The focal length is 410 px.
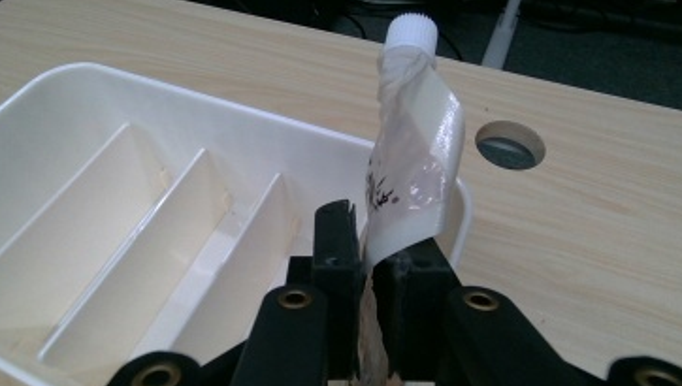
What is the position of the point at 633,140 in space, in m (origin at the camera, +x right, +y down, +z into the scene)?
(0.213, -0.038, 0.308)

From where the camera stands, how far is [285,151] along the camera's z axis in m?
0.204

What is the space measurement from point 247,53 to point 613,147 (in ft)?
1.006

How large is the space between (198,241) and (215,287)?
2.96 inches

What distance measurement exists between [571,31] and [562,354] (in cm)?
158.0

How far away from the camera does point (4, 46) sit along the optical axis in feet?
1.281

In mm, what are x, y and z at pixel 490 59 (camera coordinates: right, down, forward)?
(466, -417, 1309)

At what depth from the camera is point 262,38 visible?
1.284 ft

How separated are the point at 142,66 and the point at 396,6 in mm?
1415

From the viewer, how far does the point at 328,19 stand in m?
1.544

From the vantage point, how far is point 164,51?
38.2cm

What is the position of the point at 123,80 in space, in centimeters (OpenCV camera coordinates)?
(-11.7, -6.1, 21.5)

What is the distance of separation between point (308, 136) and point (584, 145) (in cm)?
22.4

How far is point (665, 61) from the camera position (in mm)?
1371

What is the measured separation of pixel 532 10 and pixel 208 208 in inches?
66.08

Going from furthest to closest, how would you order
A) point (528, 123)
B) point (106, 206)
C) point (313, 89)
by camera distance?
1. point (313, 89)
2. point (528, 123)
3. point (106, 206)

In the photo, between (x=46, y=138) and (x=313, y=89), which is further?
(x=313, y=89)

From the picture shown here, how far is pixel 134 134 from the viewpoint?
0.781 feet

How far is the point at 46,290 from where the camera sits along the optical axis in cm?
20.8

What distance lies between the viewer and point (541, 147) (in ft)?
1.006

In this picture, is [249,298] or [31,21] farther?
[31,21]

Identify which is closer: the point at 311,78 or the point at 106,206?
the point at 106,206

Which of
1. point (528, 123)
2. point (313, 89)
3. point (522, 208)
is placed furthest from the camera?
point (313, 89)
